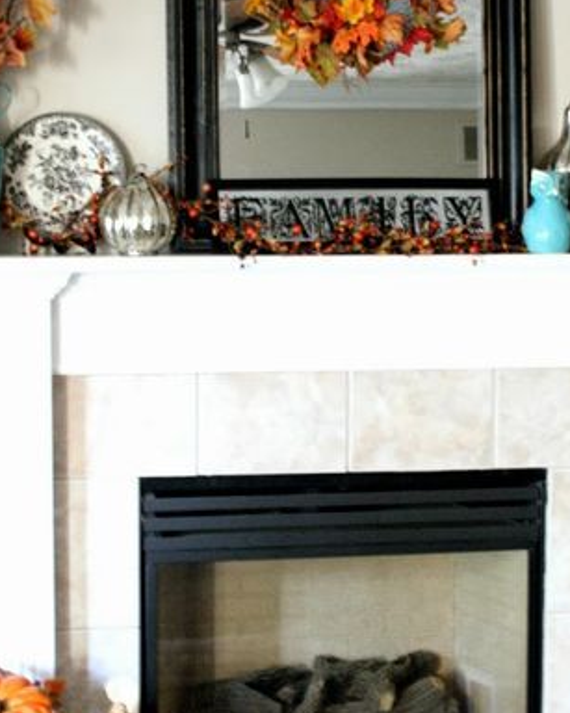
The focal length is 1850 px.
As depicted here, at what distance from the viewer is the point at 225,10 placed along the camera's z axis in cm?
384

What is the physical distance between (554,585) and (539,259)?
74 centimetres

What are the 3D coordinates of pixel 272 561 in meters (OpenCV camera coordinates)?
(-0.03, 0.45, 4.08)

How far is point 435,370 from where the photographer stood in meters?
3.98

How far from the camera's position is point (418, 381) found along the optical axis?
3982 millimetres

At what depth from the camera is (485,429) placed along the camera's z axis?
13.2ft

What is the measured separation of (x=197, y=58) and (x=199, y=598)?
1.17 m

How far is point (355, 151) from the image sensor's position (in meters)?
3.89

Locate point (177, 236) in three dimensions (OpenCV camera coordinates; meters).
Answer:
(-0.22, -0.25, 3.86)

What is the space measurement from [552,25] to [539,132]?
238 mm

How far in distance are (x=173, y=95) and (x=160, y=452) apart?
2.45 feet

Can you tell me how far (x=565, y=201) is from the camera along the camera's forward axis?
12.7 feet

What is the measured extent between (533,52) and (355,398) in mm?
843

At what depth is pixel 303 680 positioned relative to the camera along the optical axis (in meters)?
4.14

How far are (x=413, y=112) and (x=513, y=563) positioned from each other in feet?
3.37

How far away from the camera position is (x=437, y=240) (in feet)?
12.7

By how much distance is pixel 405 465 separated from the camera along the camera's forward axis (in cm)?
400

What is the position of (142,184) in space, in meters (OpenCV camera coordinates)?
(-0.29, -0.35, 3.73)
